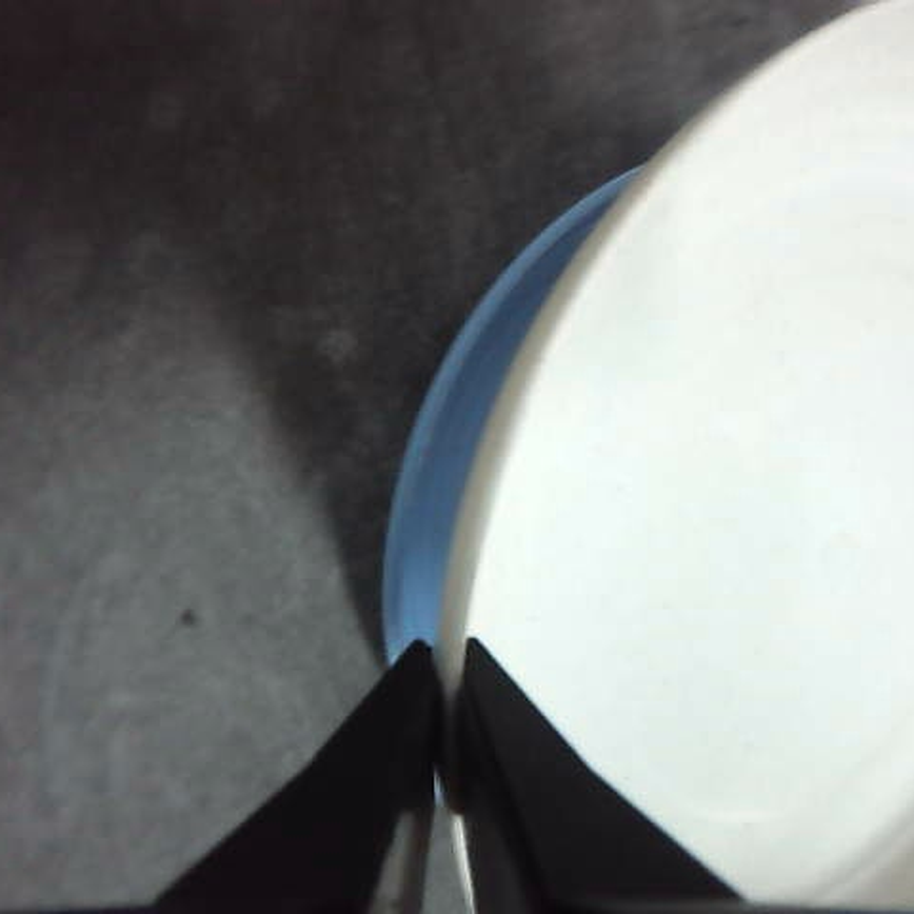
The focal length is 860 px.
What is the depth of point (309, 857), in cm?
7.3
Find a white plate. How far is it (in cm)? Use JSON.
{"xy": [749, 553], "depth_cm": 17.4}
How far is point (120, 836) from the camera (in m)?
0.197
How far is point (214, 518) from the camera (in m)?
0.192
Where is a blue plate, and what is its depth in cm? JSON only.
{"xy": [448, 427], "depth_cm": 19.1}
